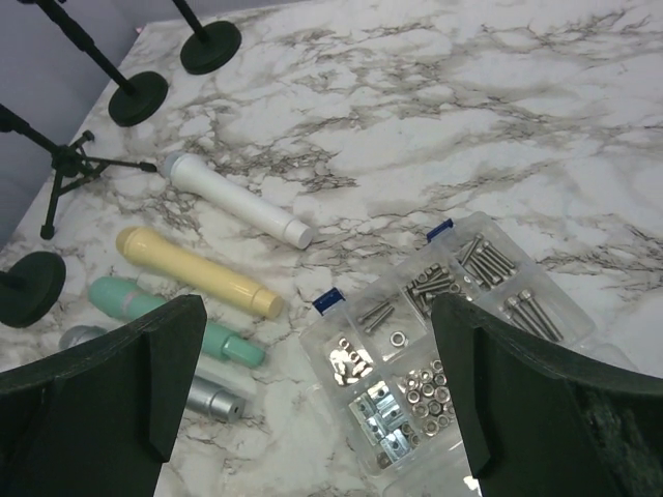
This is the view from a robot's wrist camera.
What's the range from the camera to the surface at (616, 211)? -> 35.4 centimeters.
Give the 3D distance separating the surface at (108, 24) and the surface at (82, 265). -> 51.7 centimeters.
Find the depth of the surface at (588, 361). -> 8.2 centimeters.
